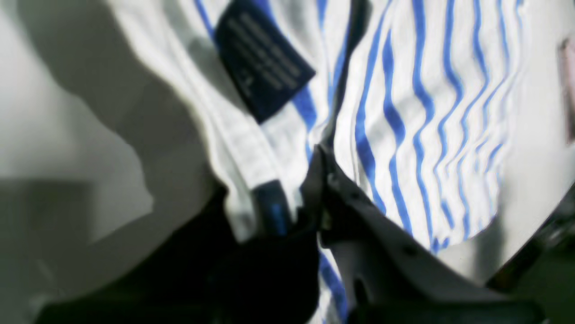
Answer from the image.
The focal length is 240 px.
Input: What distance is the spot at pixel (85, 266) from the camera at, in cm? Digits only.
Output: 8
Input: The spot at pixel (344, 98) or the spot at pixel (42, 109), which one's closer?
Output: spot at pixel (42, 109)
Input: Give me the range from the camera to the spot at pixel (307, 123). Answer in cm. Digits only.
Output: 11
Input: The spot at pixel (22, 75) is how far from the camera, in cm? Digits only.
Output: 7
Input: Quick one: depth of the spot at pixel (70, 227), in cm? Digits only.
Output: 8
Input: The spot at pixel (290, 129) — depth, in cm? Digits only.
Output: 11
